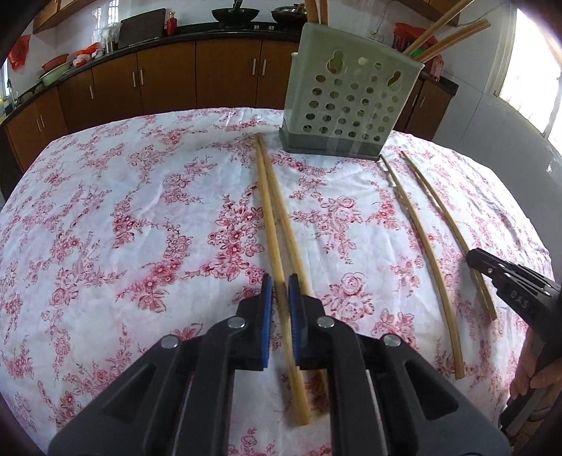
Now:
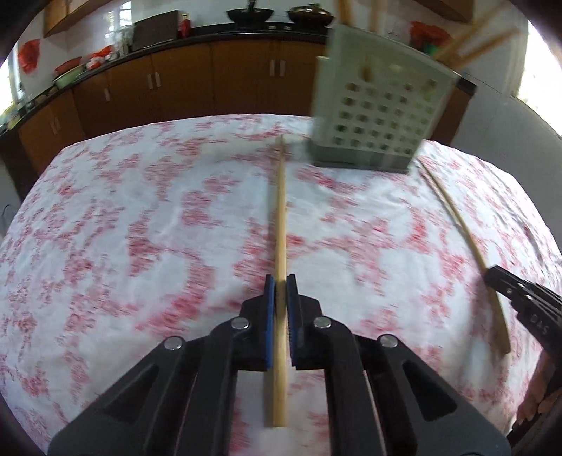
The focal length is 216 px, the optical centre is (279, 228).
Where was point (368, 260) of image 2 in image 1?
[336, 232]
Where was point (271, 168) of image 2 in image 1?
[246, 154]
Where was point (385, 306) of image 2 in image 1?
[354, 273]
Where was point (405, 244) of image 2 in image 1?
[373, 220]
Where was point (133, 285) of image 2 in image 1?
[117, 256]
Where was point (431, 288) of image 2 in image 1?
[400, 259]
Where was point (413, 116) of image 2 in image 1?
[379, 105]
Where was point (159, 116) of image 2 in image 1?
[142, 113]
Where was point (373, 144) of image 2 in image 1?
[341, 131]
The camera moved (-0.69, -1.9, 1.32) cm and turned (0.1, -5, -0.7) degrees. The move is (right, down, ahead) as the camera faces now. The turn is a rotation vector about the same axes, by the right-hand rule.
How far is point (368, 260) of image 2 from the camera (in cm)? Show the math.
Match in image 1: (336, 232)
Lens distortion: too large to triangulate
Estimated depth: about 14.3 cm
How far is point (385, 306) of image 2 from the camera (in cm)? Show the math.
Match in image 1: (354, 273)
Lens distortion: too large to triangulate
Estimated depth: about 12.1 cm
